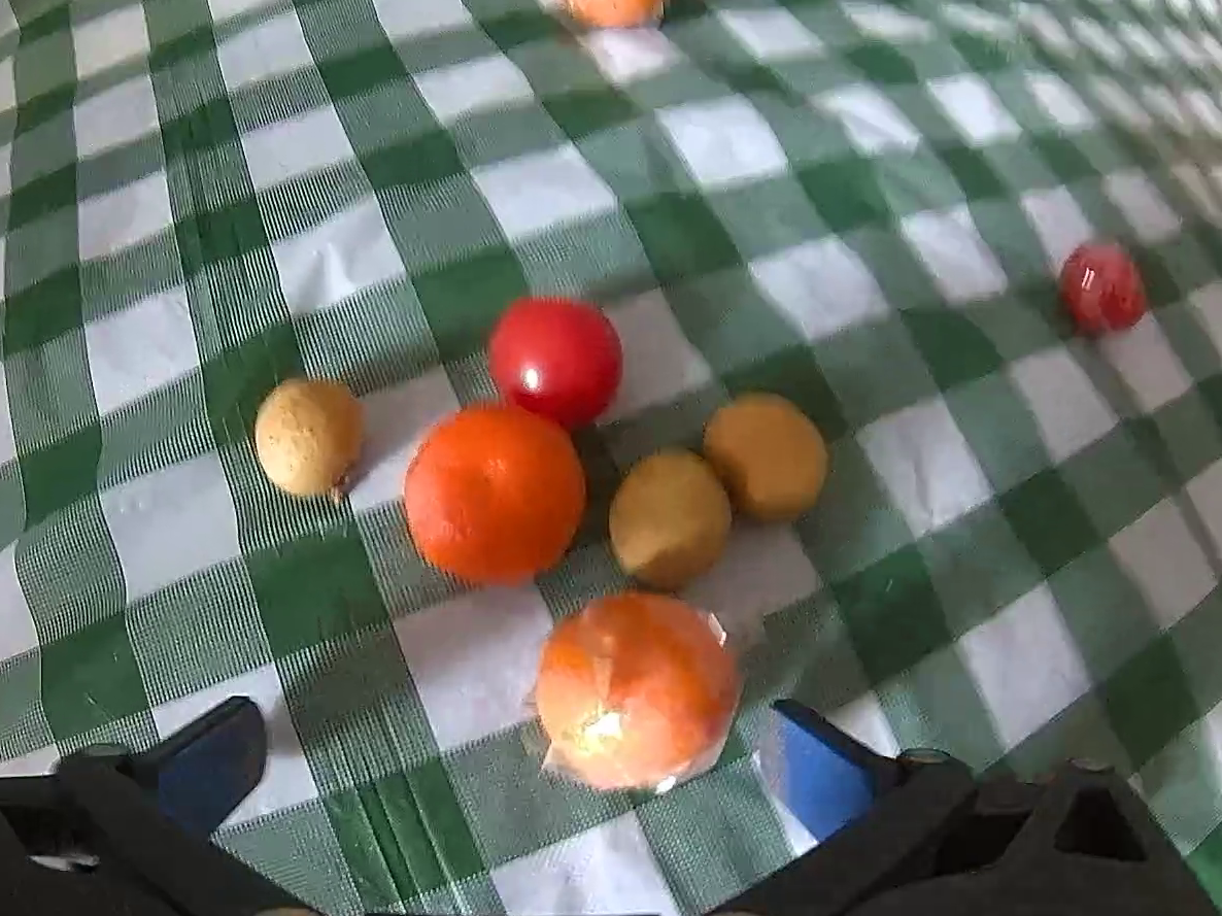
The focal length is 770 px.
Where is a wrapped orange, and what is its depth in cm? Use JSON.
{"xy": [637, 689], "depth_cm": 12.7}
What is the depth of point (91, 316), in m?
0.191
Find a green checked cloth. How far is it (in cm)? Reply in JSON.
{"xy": [24, 246], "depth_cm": 20.2}
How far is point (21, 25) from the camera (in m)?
0.233
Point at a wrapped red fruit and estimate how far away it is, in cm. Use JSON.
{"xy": [1102, 287], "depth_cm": 18.4}
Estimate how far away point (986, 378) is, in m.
0.184
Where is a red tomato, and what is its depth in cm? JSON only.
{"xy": [556, 360], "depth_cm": 16.2}
